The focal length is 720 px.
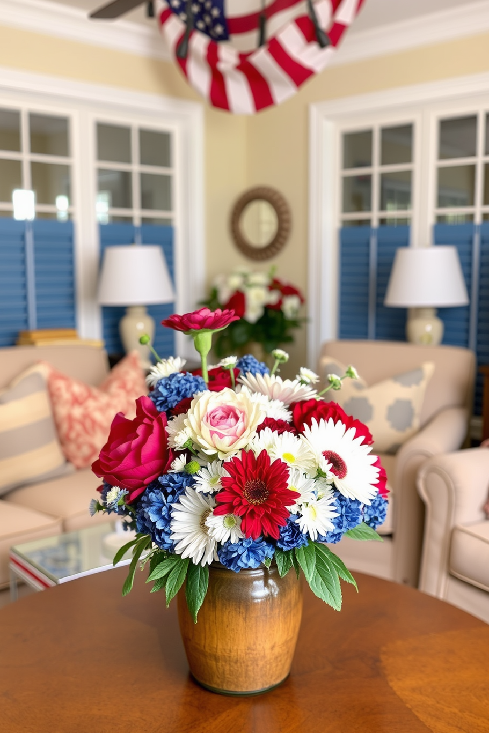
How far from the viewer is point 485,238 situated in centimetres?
352

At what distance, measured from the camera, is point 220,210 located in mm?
4377

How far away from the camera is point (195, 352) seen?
4.31 metres

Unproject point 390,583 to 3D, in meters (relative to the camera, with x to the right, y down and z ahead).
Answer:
(0.32, 0.48, 1.58)

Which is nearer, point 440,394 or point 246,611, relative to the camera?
point 246,611

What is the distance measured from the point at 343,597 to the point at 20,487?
1.56 meters

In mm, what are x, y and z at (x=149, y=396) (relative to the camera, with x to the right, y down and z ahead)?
(-148, 47, 1129)

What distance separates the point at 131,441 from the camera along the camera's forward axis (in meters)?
0.99

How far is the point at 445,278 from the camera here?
130 inches

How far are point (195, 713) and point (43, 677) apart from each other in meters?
0.28

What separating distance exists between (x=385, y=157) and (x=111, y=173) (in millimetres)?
1476

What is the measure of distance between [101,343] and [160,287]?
41 centimetres

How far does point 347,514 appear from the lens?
3.32 feet

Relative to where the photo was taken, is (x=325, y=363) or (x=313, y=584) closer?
(x=313, y=584)

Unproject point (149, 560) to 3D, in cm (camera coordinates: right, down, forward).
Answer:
(-14, 29, 109)

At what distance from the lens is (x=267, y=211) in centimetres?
429

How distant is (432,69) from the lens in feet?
11.6

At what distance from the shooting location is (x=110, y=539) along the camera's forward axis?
2.10 metres

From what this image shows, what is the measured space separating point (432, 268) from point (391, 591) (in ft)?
6.70

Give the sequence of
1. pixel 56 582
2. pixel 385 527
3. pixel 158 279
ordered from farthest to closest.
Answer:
1. pixel 158 279
2. pixel 385 527
3. pixel 56 582

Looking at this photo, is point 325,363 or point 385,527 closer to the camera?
point 385,527

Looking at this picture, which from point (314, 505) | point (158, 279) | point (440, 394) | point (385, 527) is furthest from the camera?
point (158, 279)

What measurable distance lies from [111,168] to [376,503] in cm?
323
